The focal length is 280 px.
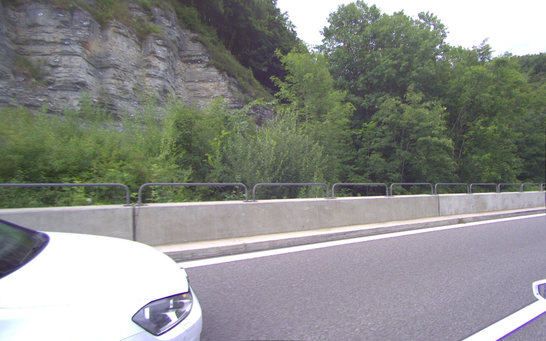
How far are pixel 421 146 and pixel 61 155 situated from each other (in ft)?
67.5

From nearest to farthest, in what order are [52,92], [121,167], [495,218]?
[121,167] < [495,218] < [52,92]

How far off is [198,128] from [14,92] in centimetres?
1859

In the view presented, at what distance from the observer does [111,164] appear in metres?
7.85

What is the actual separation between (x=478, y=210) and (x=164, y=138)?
12197mm

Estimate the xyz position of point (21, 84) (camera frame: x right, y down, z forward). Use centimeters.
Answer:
(-2008, -667, 2216)

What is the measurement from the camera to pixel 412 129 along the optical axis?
23.3m

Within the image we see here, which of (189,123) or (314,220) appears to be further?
(189,123)

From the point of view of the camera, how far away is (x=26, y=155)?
24.2 ft

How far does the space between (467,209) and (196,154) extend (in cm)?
1183

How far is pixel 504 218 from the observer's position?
31.7ft

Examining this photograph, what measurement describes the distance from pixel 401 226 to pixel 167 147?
893 cm

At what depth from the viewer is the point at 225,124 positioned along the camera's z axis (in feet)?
45.7

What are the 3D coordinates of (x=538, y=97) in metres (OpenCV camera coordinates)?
(43.96, -12.12, 46.73)

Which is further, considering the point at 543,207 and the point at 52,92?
the point at 52,92

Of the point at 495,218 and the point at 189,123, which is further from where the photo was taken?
the point at 189,123

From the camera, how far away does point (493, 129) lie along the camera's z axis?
74.3 ft

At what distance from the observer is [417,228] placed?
771 centimetres

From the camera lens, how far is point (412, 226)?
25.9ft

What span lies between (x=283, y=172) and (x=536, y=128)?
45.0 metres

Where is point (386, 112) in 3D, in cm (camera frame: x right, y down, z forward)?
(909, -469, 2279)

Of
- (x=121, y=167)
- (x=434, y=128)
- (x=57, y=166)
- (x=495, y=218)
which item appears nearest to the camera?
(x=57, y=166)

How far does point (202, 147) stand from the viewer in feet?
45.4
